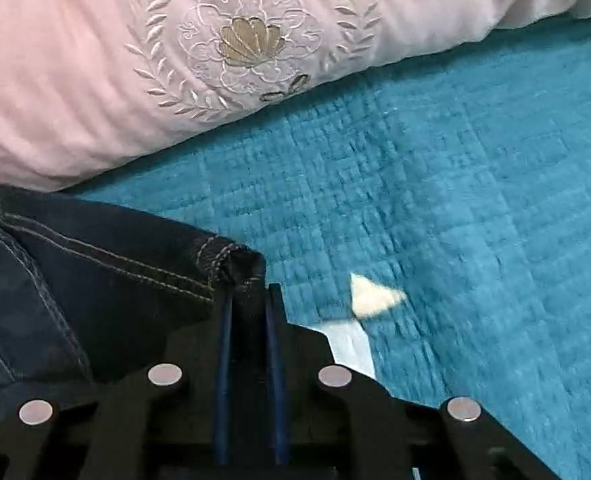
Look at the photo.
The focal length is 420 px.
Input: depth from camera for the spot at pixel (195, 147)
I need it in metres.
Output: 0.278
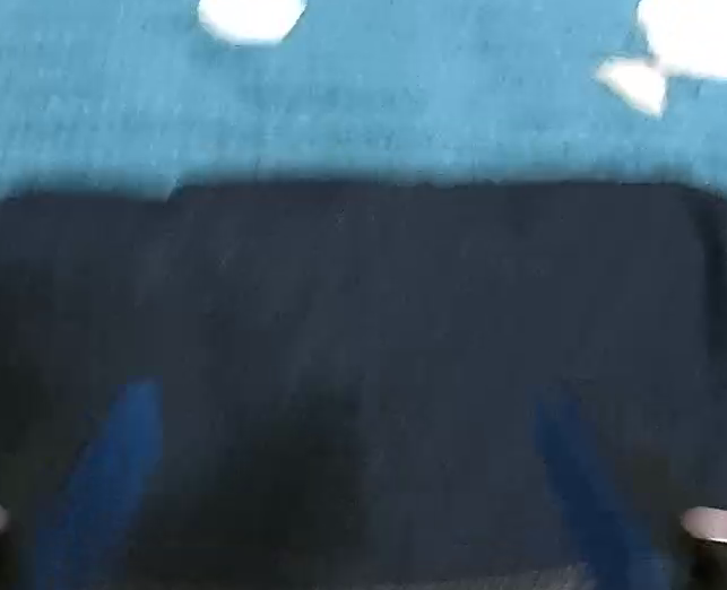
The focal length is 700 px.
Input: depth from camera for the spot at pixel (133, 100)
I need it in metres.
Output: 0.250
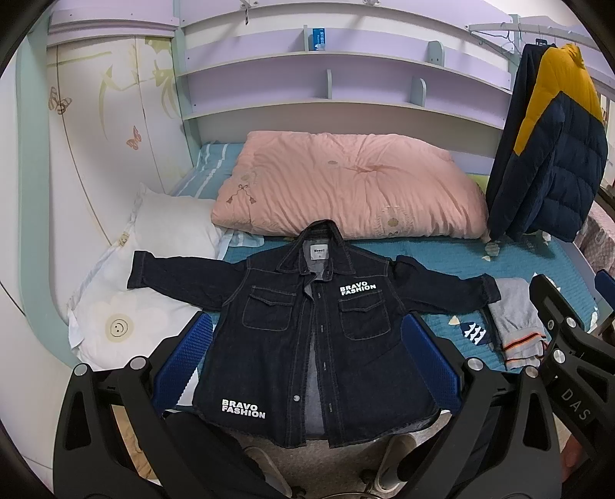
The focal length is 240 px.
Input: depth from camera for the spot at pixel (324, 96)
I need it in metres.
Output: 1.045
